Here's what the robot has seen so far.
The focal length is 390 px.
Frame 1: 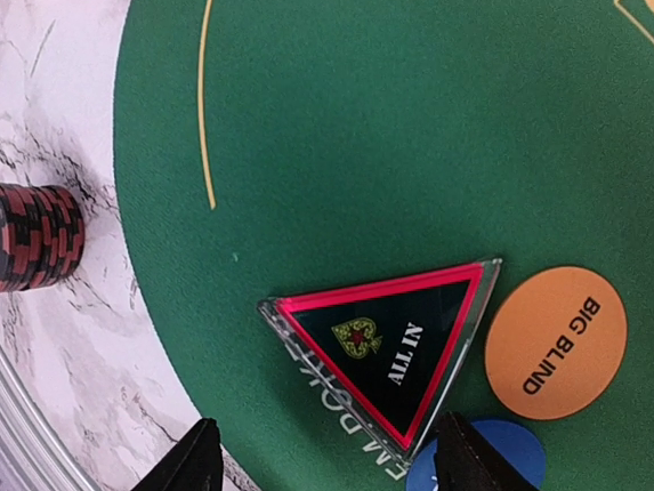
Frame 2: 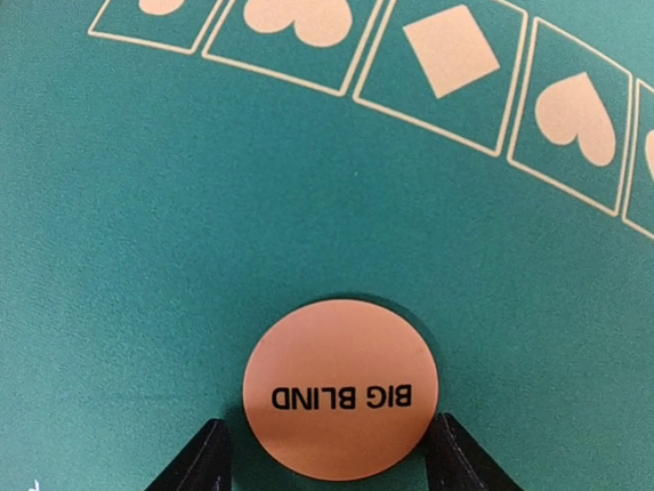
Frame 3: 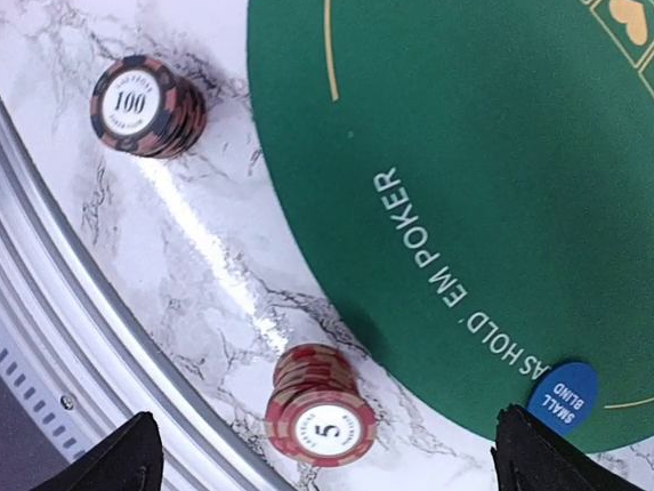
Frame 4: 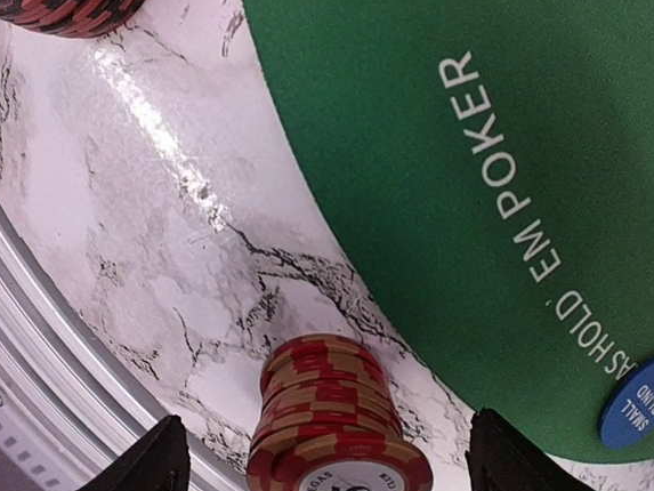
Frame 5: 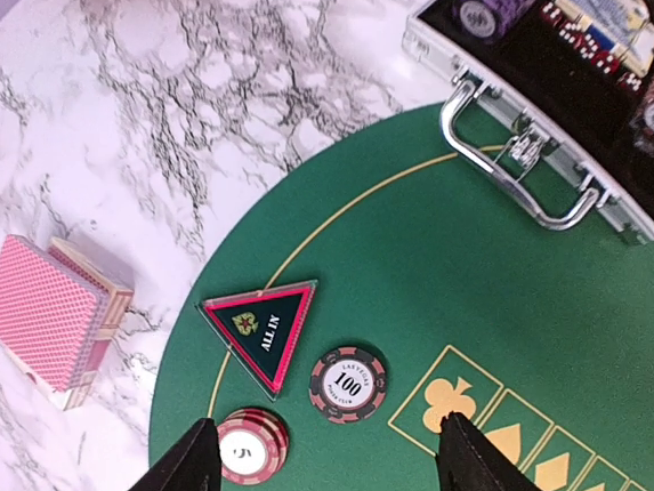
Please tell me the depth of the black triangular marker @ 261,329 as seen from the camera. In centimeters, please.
20.7 centimeters.
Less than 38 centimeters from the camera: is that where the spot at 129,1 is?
Yes.
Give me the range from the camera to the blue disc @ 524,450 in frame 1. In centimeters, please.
10.4 centimeters.
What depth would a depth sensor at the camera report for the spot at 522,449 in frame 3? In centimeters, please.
8.0 centimeters.
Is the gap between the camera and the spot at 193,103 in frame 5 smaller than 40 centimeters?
Yes.
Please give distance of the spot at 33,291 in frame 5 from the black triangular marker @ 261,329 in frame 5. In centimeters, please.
14.0 centimeters.
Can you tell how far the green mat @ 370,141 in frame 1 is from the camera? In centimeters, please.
11.0 centimeters.
